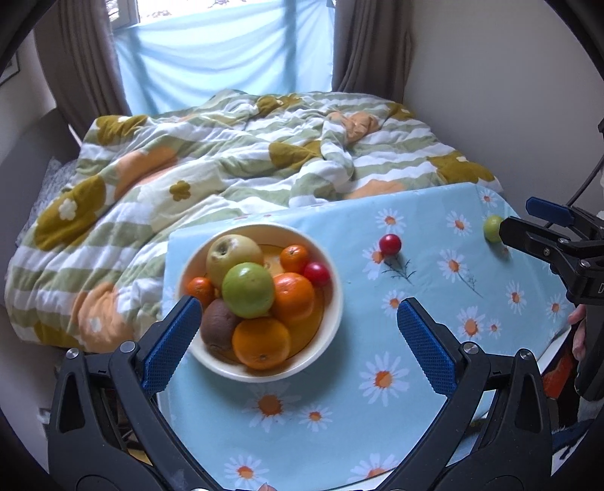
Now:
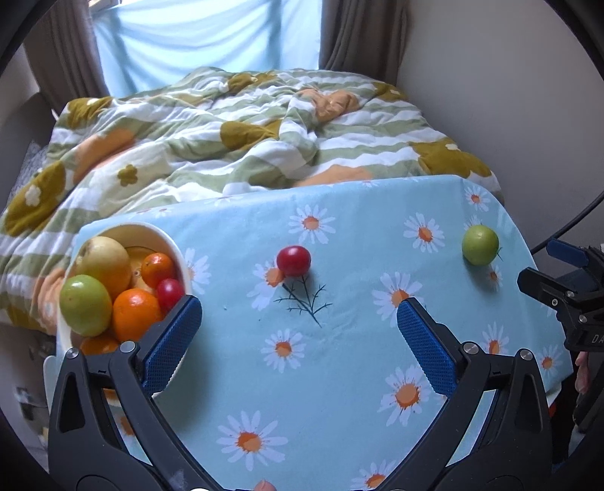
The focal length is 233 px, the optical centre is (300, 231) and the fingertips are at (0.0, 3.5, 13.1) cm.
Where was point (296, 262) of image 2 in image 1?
[392, 244]
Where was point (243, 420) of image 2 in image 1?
[377, 362]
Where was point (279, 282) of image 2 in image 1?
[381, 260]
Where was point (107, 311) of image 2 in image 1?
[273, 291]
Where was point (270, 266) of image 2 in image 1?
[373, 250]
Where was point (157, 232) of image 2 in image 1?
[288, 229]
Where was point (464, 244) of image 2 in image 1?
[485, 229]
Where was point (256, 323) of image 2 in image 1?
[373, 289]
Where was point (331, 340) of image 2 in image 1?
[421, 293]
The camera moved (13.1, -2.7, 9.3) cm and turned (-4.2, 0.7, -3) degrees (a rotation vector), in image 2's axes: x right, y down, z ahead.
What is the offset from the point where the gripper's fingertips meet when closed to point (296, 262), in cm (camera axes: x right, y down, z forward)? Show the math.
Match in image 1: (392, 244)
Lens distortion: too large to triangulate
Depth: about 21.7 cm
Right of the camera = (x - centre x) * depth / focal length = (296 - 300) * 21.7 / 233 = -0.4 cm
Down from the camera = (y - centre y) * depth / focal length = (262 - 231) * 21.7 / 233 = 2.9 cm
From the fingertips = (right, down, depth) - fingertips = (-0.4, 2.9, 21.7) - (0.0, 3.5, 13.1) = (-0.4, -0.6, 8.6) cm
Between the fingers? no
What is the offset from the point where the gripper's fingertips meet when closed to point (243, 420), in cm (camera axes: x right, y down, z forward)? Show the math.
Match in image 1: (377, 362)
Lens distortion: too large to triangulate
Depth: about 15.1 cm
Right of the camera: about -5.1 cm
Down from the camera: about 16.9 cm
From the fingertips = (right, down, depth) - fingertips = (-5.1, 16.9, 15.1) - (0.0, 3.5, 13.1) = (-5.1, 13.4, 2.0) cm
Between the fingers? no
